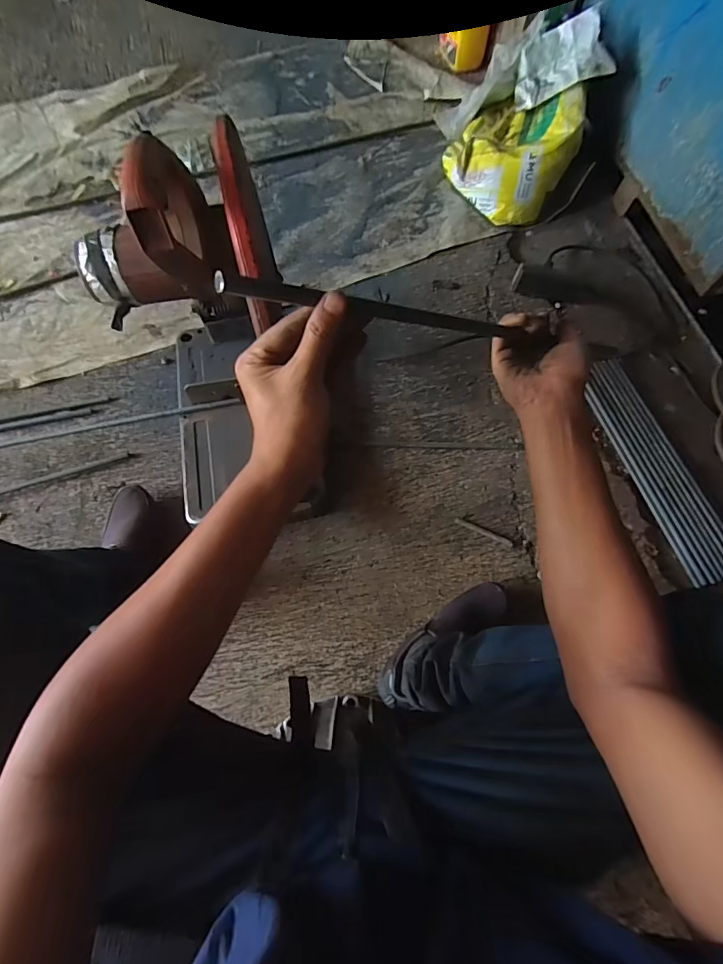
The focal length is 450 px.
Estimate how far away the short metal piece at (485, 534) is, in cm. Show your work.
Edges: (455, 519), (515, 546)
Physical size ≈ 12.5 cm
Apparent size = √((515 − 455)² + (546 − 519)²) = 66 px
Depth = focal length × physical size ÷ apparent size = 450 × 12.5 ÷ 66 = 85.2 cm
